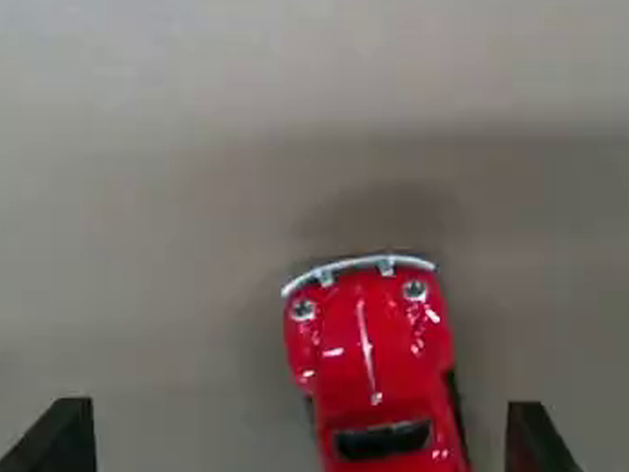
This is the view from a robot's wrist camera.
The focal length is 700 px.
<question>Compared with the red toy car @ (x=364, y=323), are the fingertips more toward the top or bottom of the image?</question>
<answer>bottom</answer>
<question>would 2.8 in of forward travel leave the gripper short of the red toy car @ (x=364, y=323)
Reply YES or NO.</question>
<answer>NO</answer>
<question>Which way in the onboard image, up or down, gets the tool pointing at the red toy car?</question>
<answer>up</answer>
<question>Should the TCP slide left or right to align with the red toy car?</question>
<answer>right</answer>
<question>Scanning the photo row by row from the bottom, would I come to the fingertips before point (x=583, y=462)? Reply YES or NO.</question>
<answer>NO</answer>
